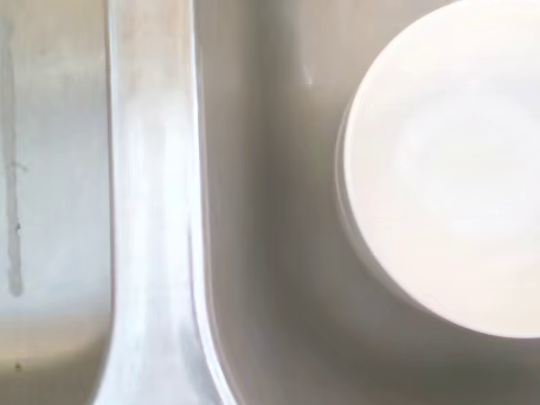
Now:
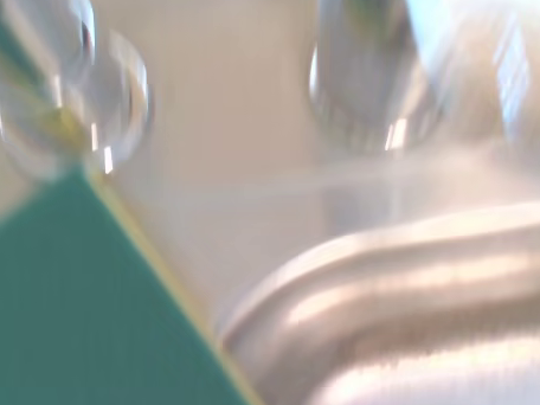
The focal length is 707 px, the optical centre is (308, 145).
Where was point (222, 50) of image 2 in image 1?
out of view
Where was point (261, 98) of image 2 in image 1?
out of view
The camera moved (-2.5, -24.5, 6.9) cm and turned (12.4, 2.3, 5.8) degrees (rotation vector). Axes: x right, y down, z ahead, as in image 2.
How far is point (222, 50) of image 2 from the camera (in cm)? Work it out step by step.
In image 1: out of view, so can't triangulate
Depth ≈ 24.7 cm
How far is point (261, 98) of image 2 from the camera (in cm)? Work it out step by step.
In image 1: out of view, so can't triangulate
Depth ≈ 24.1 cm
